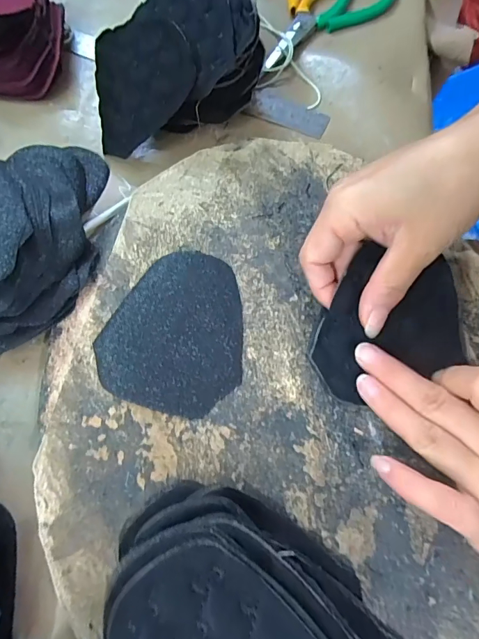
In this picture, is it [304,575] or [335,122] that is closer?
[304,575]

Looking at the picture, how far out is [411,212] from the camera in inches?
8.24

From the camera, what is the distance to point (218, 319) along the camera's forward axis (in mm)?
253

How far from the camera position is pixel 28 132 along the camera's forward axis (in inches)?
12.47

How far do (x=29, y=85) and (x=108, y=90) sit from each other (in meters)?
0.086

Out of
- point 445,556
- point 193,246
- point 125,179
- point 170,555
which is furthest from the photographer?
point 125,179

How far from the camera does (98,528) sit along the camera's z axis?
213mm

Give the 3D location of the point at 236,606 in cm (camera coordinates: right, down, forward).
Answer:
(-0.2, 10.7, 15.1)

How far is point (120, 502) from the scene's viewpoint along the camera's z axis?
0.712 feet

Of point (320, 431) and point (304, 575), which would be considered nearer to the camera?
point (304, 575)

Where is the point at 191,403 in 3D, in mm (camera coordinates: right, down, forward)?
(-29, 49, 235)

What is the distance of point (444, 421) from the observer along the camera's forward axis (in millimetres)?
215

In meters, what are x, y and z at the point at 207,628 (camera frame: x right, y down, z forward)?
(-0.012, 0.114, 0.149)

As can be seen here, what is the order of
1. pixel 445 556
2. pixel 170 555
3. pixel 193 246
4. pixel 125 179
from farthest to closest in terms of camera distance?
pixel 125 179, pixel 193 246, pixel 445 556, pixel 170 555

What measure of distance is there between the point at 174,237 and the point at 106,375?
4.13 inches

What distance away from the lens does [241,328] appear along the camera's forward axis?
0.253m

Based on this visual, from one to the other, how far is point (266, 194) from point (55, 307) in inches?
6.51

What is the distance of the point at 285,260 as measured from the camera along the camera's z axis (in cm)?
27.2

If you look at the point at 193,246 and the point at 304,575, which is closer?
the point at 304,575

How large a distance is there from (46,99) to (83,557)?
34.4cm

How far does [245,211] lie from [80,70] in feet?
0.686

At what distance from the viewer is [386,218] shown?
21.4cm

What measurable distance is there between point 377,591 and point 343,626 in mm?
56
